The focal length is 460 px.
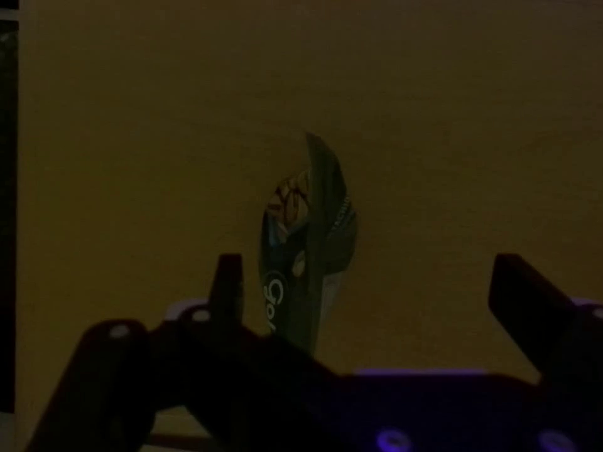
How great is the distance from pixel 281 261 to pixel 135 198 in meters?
0.168

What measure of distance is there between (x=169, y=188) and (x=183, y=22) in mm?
129

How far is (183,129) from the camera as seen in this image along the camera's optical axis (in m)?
0.363

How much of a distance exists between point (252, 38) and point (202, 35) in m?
0.039

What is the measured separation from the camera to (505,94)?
35.3 centimetres

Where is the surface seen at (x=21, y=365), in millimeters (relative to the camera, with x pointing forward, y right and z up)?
(396, -247, -123)

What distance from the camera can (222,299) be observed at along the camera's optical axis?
0.126m

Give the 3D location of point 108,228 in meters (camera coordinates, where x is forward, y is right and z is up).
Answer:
(0.377, -0.161, -0.002)

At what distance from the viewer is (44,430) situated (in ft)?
0.254

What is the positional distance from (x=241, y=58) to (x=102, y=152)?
5.32 inches

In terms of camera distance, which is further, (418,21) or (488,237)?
(488,237)

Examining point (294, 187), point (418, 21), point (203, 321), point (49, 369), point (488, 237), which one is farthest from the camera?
point (49, 369)

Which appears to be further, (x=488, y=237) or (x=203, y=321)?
(x=488, y=237)

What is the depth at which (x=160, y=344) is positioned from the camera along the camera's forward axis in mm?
111

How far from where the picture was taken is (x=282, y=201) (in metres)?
0.273

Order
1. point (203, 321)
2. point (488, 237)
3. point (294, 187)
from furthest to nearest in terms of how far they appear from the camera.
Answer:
1. point (488, 237)
2. point (294, 187)
3. point (203, 321)

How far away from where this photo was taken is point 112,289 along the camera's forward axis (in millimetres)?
384

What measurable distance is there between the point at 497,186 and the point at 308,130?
0.500 feet

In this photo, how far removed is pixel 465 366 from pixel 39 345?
14.33 inches

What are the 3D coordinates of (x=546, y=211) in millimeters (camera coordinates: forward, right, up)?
(366, 189, 11)

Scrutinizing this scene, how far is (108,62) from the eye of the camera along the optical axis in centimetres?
35.7

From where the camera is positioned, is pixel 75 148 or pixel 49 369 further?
pixel 49 369

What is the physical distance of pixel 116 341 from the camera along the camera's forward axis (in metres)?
0.102
